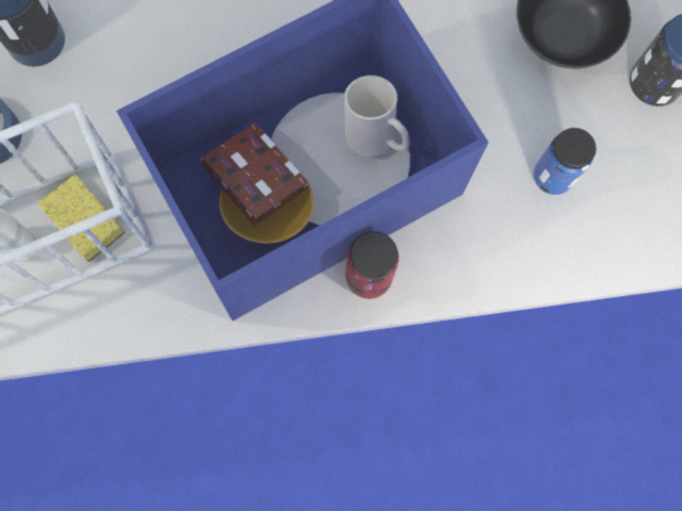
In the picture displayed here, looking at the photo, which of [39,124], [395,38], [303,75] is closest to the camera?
[39,124]

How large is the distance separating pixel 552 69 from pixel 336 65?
0.33 metres

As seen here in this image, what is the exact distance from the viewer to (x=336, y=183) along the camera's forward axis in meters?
1.36

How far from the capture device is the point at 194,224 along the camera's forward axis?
4.402 feet

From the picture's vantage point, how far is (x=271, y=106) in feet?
4.50

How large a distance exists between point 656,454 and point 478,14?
3.793ft

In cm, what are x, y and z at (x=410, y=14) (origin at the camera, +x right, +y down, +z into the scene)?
(10.7, -36.9, 142.8)

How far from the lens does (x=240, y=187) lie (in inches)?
49.90

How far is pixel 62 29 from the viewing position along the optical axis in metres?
1.40

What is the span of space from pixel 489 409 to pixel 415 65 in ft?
3.55

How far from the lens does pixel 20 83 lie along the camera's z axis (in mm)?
1389

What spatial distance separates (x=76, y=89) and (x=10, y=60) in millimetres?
112

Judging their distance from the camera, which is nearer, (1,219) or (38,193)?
(1,219)

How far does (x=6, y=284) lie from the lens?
1.32 metres

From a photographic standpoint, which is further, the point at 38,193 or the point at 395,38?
the point at 38,193

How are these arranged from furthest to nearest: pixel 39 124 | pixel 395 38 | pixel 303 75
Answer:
1. pixel 303 75
2. pixel 395 38
3. pixel 39 124

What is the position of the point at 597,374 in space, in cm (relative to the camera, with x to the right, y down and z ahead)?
(58.3, 27.0, 212.5)

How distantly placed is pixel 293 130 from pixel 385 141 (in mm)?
142

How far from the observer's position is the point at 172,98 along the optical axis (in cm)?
117.7

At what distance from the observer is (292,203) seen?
1.32m

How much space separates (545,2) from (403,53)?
0.31 m

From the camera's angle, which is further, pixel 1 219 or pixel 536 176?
pixel 536 176

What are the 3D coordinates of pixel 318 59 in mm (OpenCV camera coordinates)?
(-32, -275, 1306)
